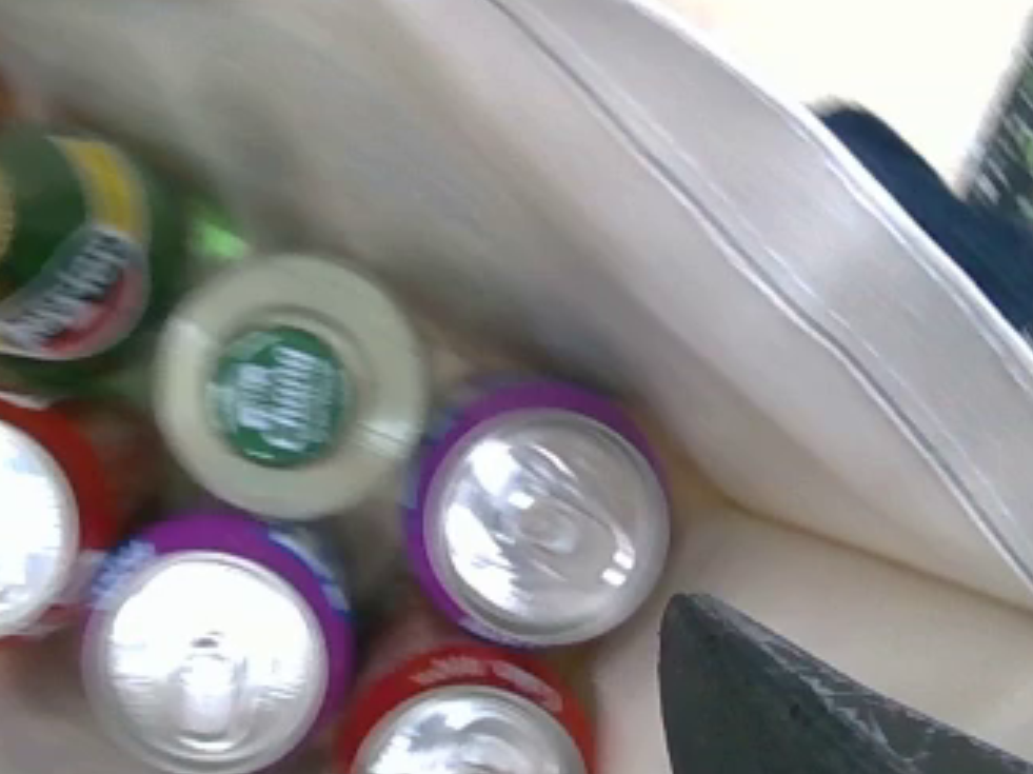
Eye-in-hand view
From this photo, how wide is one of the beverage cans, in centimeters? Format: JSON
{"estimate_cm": 6.1}

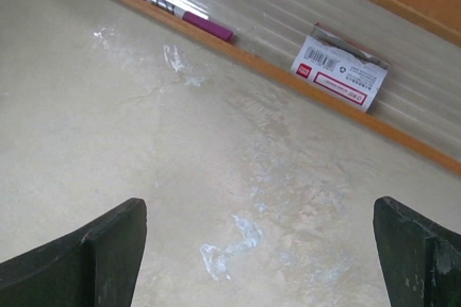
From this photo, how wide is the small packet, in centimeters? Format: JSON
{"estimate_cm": 3.8}

